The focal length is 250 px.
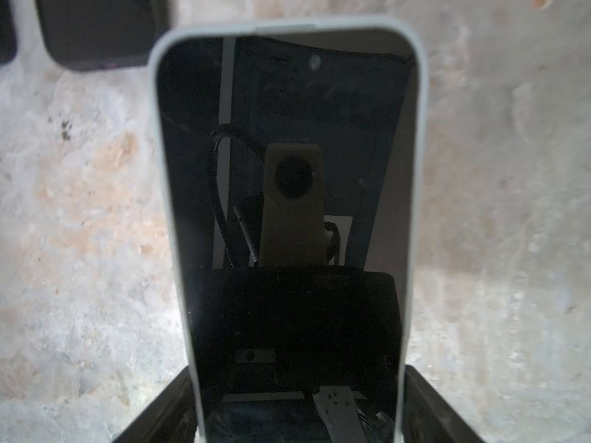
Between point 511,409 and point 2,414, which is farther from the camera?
point 2,414

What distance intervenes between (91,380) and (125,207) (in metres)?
0.14

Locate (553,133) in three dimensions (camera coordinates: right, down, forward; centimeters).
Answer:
(12.2, -3.9, 12.2)

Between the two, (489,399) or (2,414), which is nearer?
(489,399)

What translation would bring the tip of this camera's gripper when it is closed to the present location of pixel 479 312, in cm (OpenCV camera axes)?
(10.7, -0.8, 4.8)

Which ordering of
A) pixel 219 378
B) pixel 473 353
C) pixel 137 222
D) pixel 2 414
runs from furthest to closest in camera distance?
pixel 2 414, pixel 137 222, pixel 473 353, pixel 219 378

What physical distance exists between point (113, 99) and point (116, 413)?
0.22m

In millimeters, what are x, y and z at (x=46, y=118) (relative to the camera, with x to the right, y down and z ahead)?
(-160, -62, 163)

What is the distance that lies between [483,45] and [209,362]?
0.562 feet

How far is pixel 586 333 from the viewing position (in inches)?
5.20

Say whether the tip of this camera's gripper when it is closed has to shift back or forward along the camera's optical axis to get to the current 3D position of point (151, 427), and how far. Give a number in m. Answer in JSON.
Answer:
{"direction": "back", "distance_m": 0.030}

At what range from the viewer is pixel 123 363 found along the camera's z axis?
0.18 m

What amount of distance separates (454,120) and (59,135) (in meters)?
0.23

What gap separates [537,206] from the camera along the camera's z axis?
127mm

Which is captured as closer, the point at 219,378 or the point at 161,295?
the point at 219,378

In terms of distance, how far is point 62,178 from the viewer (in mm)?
168

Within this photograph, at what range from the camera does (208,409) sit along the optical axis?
3.13 inches

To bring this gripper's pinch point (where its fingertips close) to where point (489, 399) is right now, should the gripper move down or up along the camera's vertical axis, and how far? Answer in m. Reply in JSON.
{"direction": "down", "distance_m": 0.044}

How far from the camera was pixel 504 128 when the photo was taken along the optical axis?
0.12m

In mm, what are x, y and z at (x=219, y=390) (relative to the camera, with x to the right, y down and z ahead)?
(-25, 52, 78)

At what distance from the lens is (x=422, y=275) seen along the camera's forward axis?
0.14 metres

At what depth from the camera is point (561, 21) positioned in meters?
0.12

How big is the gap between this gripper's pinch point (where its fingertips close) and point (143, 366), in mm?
153

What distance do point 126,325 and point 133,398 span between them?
0.200ft

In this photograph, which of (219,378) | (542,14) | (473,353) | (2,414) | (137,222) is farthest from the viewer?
(2,414)

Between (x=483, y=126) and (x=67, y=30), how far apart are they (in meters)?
0.23

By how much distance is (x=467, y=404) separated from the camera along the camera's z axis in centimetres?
14.8
